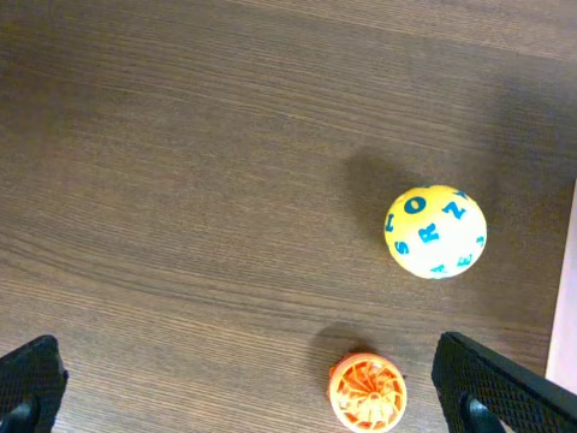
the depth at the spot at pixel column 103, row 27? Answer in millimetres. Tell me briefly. 343 mm or so.
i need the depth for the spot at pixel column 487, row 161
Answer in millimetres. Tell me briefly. 341 mm, roughly.
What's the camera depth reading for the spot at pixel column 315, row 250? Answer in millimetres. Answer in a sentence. I'd estimate 315 mm.
